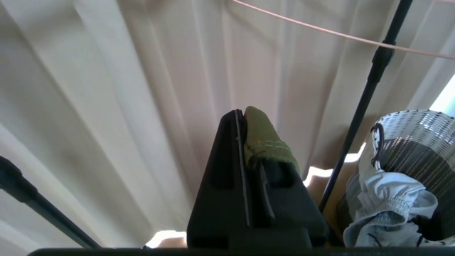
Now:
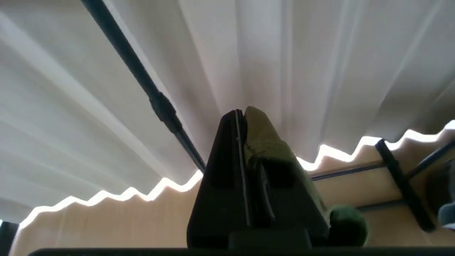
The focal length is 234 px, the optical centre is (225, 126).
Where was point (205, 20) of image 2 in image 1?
[76, 78]
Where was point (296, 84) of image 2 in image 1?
[193, 135]
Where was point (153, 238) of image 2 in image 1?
out of view
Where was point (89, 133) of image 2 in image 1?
out of view
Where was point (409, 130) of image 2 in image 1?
[311, 167]
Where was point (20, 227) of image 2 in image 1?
out of view
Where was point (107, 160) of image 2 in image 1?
out of view
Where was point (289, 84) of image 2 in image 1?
[187, 137]
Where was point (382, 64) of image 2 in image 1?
[264, 110]
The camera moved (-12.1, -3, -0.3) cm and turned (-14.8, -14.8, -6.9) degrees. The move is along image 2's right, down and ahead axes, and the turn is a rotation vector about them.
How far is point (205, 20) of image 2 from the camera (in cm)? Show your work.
Same point in image 1: (76, 78)
Lens distortion: small
With the camera's turn undone = (76, 78) rotated by (14.8, 14.8, 6.9) degrees = (151, 6)
Shift in x = 151 - 205 = -54 px
Pixels from centre = 151 - 225 = -74 px
Depth = (focal length * move right - pixels from centre * move ahead) / shift = (234 * (-12.1) - (-74) * (-0.3)) / (-54) = (-2831.4 - 22.2) / (-54) = -2853.6 / (-54) = 52.8 cm
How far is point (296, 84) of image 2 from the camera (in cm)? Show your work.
Same point in image 1: (193, 135)
Lens distortion: small
With the camera's turn undone = (193, 135) rotated by (14.8, 14.8, 6.9) degrees = (257, 73)
Shift in x = 257 - 296 = -39 px
Pixels from centre = 257 - 225 = 32 px
Depth = (focal length * move right - pixels from centre * move ahead) / shift = (234 * (-12.1) - 32 * (-0.3)) / (-39) = (-2831.4 - (-9.6)) / (-39) = -2821.8 / (-39) = 72.4 cm
